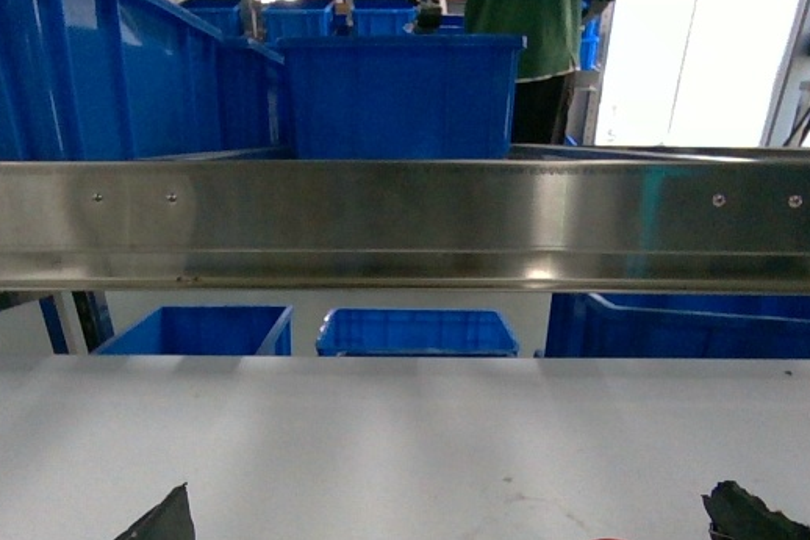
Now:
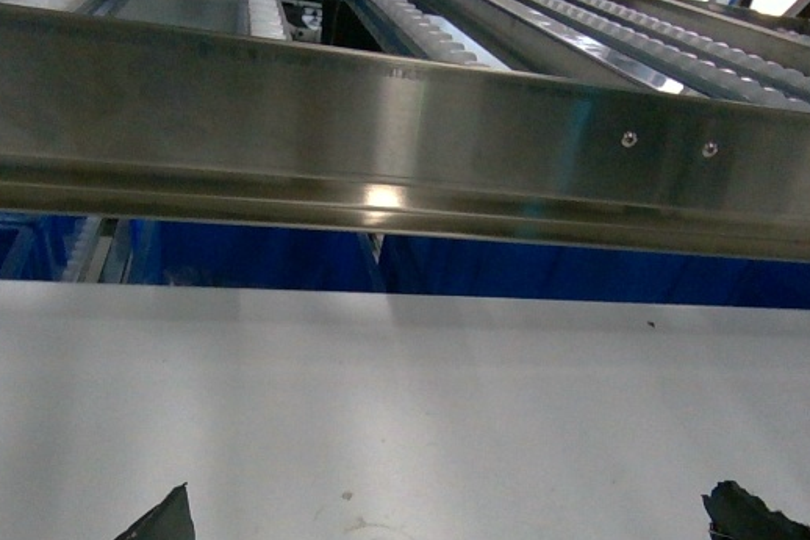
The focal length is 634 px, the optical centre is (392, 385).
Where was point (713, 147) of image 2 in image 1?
[798, 199]
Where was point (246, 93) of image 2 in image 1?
[425, 194]
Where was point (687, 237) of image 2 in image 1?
[798, 280]
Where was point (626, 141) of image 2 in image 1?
[716, 202]
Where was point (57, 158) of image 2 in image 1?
[301, 251]
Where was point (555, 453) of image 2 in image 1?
[694, 459]
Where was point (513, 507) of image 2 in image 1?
[655, 493]
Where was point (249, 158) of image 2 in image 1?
[426, 241]
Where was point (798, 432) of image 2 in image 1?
out of view
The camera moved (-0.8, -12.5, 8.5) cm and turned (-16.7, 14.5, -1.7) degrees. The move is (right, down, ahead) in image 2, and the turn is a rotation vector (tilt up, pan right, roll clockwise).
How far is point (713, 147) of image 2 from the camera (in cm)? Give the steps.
Same point in image 1: (798, 199)
Lens distortion: small
Without the rotation = (798, 199) rotated by (16.7, -14.5, 1.7) degrees = (642, 23)
Disparity in y = 23 − 147 = -124 px
Pixels from centre = 23 − 385 = -362 px
Depth = (focal length × move down − pixels from centre × move ahead) ÷ disparity = (634 × (-12.5) − (-362) × 8.5) ÷ (-124) = (-7925 − (-3077)) ÷ (-124) = -4848 ÷ (-124) = 39.1 cm
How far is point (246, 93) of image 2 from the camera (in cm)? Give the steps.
Same point in image 1: (425, 194)
Lens distortion: small
Without the rotation = (425, 194) rotated by (16.7, -14.5, 1.7) degrees = (264, -43)
Disparity in y = -43 − 93 = -136 px
Pixels from centre = -43 − 385 = -428 px
Depth = (focal length × move down − pixels from centre × move ahead) ÷ disparity = (634 × (-12.5) − (-428) × 8.5) ÷ (-136) = (-7925 − (-3638)) ÷ (-136) = -4287 ÷ (-136) = 31.5 cm
